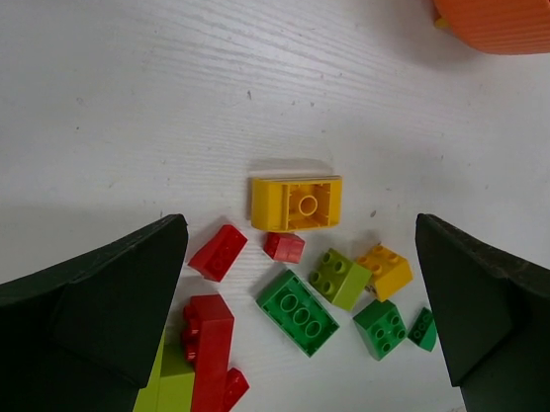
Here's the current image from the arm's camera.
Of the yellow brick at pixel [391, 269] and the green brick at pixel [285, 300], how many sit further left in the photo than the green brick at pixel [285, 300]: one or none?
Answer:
None
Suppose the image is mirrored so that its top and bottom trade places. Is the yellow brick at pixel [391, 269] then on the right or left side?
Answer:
Right
